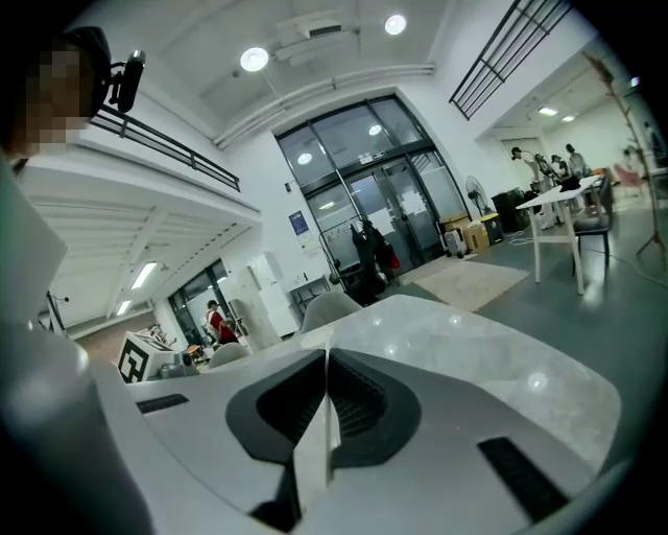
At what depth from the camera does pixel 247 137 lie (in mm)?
2981

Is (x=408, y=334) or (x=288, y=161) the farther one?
(x=288, y=161)

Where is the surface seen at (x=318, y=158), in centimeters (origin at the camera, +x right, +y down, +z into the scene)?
(-26.0, -264.2, 320.2)

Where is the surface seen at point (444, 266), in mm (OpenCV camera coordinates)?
(2072, -80, 2488)

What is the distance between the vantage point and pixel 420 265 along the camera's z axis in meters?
3.20

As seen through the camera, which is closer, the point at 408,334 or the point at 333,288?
the point at 408,334

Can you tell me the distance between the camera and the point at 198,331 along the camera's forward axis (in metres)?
3.65

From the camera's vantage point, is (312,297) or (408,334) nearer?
(408,334)

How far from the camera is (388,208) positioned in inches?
124.71

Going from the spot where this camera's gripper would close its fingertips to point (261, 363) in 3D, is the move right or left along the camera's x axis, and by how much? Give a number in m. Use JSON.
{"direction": "left", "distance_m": 0.235}

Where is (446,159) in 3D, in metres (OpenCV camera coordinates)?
(2.744, -2.648, 2.739)

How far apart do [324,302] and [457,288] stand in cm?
178.4

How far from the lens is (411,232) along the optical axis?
3156 millimetres

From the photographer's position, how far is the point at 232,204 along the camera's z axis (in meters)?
2.30

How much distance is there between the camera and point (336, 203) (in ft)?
10.73

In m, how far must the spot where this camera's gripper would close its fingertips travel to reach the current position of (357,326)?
0.41

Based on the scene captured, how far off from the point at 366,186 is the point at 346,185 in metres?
0.46

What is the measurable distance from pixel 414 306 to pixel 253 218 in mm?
3208

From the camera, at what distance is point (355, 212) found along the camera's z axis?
10.672 ft

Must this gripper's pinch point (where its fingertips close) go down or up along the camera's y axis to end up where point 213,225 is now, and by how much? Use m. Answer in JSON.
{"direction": "up", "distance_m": 0.978}

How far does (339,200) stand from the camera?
326.0 centimetres

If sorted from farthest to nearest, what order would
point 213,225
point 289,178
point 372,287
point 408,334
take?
point 289,178, point 213,225, point 372,287, point 408,334

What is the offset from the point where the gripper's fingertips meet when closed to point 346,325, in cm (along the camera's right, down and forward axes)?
(6.2, 13.4, 41.9)

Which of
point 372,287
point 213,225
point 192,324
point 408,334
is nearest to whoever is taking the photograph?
point 408,334

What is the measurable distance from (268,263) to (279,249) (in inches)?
16.99

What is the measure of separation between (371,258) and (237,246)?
3.00 metres

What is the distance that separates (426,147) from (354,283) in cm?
382.8
